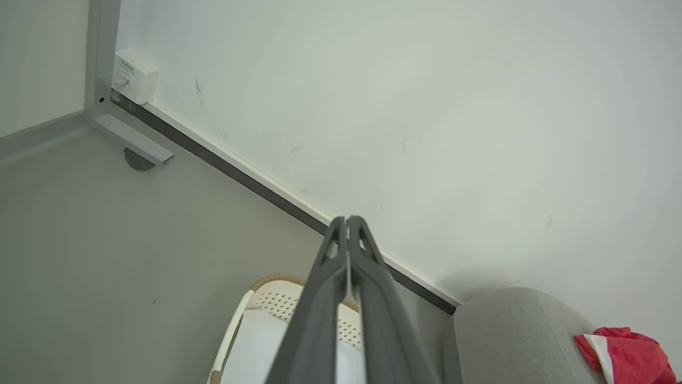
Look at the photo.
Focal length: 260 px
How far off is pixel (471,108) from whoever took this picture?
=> around 0.54 m
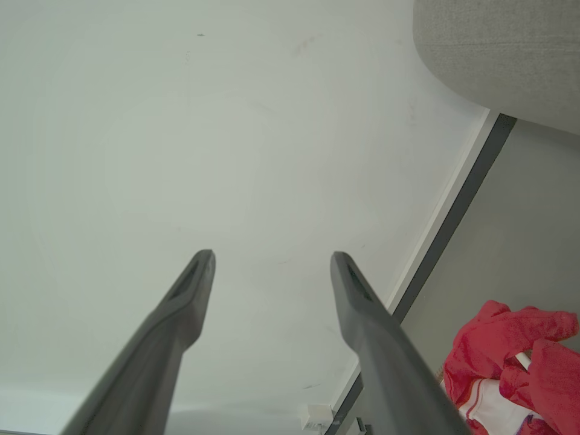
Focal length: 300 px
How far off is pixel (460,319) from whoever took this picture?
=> around 0.63 m
